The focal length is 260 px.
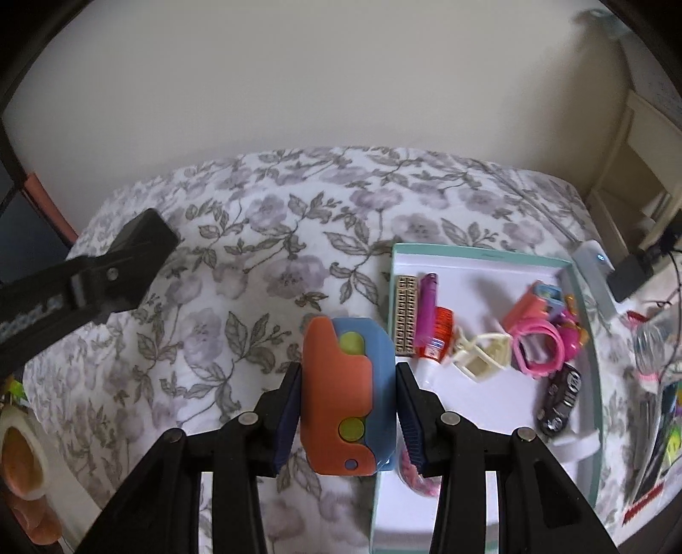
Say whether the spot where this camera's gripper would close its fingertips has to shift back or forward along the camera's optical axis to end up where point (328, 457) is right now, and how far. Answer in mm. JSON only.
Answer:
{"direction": "back", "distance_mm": 34}

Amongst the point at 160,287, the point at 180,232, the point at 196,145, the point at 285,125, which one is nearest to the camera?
the point at 160,287

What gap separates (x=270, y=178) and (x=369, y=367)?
1.315 feet

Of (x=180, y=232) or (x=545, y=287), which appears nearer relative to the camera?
(x=545, y=287)

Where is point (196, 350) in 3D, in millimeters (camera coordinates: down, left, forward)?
(57, 169, 260)

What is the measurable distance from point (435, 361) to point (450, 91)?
42.2 centimetres

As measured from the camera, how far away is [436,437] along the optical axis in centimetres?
7.2

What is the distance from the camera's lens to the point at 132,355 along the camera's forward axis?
10.37 inches

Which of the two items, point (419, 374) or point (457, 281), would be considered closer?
point (419, 374)

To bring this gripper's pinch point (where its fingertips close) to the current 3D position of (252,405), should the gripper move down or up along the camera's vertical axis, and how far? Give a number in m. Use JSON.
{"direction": "down", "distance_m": 0.065}

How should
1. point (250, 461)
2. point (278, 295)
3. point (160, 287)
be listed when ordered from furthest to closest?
point (160, 287), point (278, 295), point (250, 461)

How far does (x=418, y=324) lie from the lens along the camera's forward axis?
0.225 m

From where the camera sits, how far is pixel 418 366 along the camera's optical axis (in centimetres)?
21.7

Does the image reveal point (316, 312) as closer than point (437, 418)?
No

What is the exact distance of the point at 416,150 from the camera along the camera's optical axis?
1.306ft

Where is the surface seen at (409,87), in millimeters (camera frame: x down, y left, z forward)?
(-352, -105, 319)

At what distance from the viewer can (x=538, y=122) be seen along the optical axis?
0.972ft

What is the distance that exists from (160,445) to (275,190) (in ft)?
1.257

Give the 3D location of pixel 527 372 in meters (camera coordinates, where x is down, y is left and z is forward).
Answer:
(0.068, -0.173, 0.199)

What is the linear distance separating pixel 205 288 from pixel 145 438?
0.682 ft

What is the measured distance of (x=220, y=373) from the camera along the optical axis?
245 millimetres

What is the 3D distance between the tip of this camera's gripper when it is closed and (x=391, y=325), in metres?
0.113

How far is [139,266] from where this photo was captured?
9.8 cm

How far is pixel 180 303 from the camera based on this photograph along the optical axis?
29.5cm

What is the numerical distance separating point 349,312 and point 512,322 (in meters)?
0.164

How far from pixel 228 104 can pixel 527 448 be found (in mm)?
613

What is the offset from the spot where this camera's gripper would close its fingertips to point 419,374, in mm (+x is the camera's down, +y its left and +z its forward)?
(27, -62, 84)
